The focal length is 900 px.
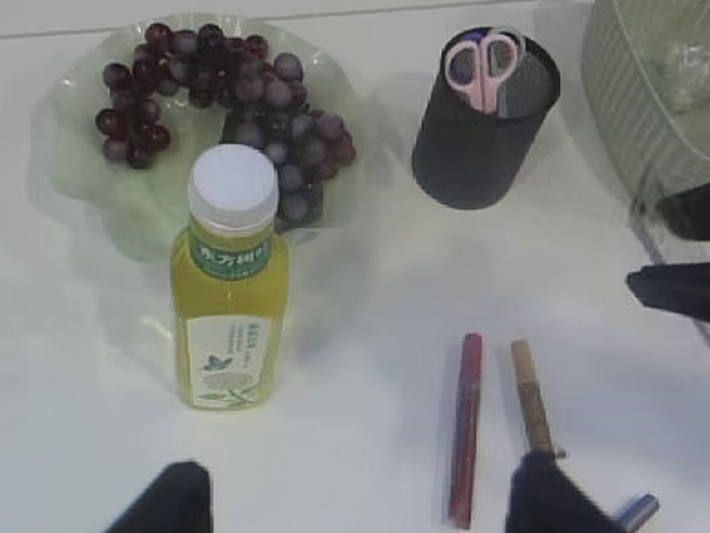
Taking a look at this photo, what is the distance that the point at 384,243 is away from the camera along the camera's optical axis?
638 millimetres

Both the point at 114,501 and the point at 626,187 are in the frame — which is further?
the point at 626,187

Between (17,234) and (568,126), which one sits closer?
(17,234)

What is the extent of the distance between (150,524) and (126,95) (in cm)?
54.1

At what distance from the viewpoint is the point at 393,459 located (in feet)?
1.82

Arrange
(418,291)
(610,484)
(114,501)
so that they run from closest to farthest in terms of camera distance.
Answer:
(114,501) → (610,484) → (418,291)

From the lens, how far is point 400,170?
0.67 m

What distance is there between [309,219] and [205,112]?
12.3cm

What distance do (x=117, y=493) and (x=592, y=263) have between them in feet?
1.19

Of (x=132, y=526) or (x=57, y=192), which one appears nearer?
(x=132, y=526)

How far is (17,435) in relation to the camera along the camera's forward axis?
1.734 feet

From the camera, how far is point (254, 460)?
21.32 inches

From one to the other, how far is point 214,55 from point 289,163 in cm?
9.8

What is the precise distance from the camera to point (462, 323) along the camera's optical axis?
613 mm

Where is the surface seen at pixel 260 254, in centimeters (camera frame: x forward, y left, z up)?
(42.6, 4.5, 0.6)

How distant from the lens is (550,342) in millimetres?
615

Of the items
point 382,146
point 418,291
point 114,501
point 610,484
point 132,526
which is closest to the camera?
point 132,526

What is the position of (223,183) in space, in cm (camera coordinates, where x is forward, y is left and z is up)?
(39.2, 5.7, 3.6)

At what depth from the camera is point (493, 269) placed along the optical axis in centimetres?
64.0

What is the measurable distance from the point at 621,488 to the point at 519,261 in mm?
171

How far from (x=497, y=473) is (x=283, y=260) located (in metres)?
0.21

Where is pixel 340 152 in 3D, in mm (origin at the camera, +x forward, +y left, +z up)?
(587, 10, 74)

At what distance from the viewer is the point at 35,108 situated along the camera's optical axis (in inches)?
25.77
